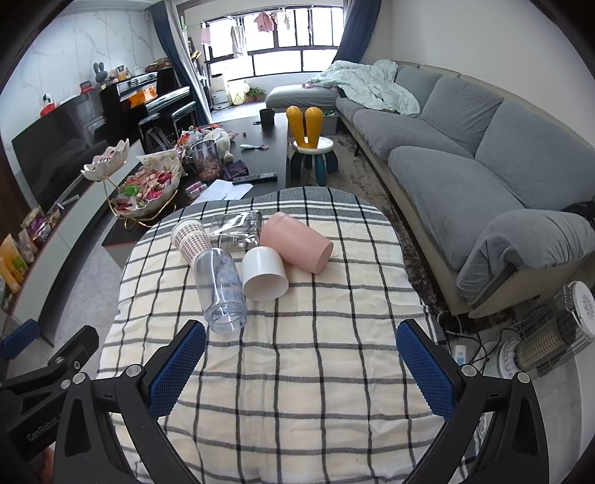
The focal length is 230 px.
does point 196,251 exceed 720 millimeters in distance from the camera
No
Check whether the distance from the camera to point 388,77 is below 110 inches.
Yes
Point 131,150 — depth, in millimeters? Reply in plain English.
Point 131,150 appears at a camera distance of 1574 millimeters.
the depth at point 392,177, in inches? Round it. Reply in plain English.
The depth of point 392,177 is 41 inches.
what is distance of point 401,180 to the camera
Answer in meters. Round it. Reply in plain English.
The z-distance from the camera to point 401,180 is 0.90 meters.
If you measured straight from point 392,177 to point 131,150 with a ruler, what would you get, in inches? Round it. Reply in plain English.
Measured point to point, point 392,177 and point 131,150 are 88 inches apart.
